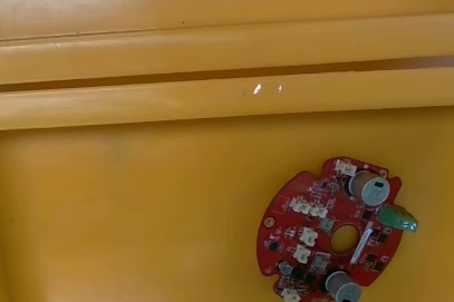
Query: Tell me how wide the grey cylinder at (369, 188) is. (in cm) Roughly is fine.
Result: 2 cm
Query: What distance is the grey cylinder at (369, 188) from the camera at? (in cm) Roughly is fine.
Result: 23 cm
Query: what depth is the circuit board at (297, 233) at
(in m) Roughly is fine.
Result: 0.25 m
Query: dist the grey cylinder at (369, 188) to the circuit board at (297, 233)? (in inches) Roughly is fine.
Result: 2 in
